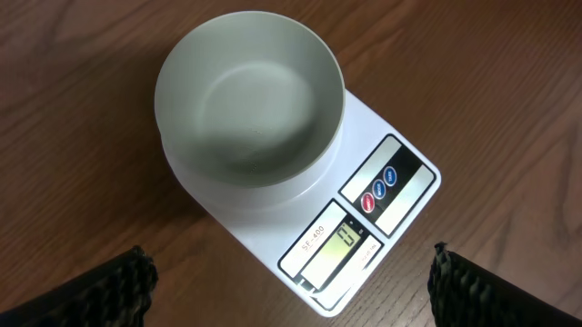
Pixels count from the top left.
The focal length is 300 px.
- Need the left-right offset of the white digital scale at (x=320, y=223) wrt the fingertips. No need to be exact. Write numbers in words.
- right: two centimetres
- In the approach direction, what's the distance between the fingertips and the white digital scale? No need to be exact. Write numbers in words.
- twelve centimetres
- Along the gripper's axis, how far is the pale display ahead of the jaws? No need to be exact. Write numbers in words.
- eleven centimetres
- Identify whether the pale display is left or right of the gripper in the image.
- right
